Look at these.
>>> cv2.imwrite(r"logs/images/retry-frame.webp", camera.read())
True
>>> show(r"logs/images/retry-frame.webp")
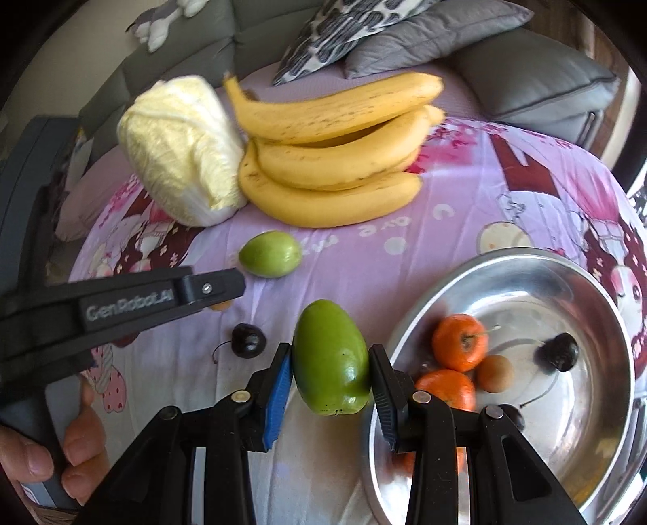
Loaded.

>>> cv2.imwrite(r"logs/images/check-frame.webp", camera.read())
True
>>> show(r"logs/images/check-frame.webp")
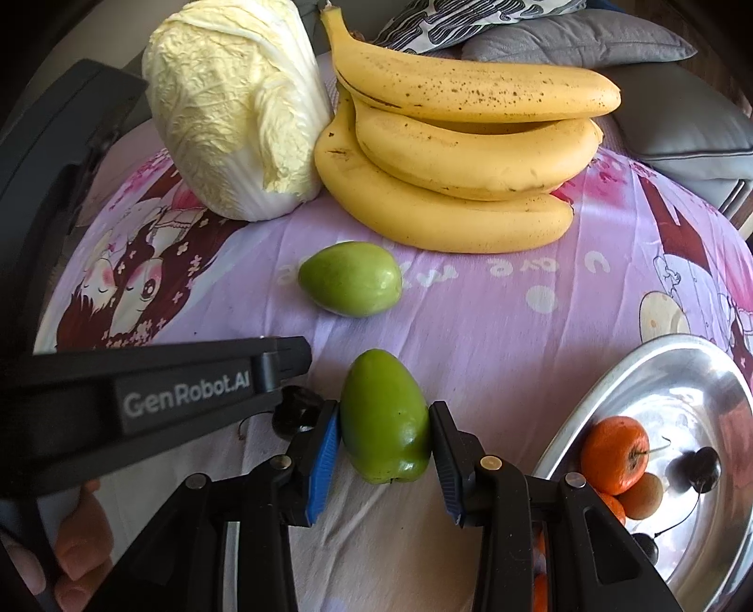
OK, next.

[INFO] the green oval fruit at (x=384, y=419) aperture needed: 0.034 m
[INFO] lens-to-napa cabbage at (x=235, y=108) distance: 0.093 m
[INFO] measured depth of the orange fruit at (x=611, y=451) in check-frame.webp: 0.085 m
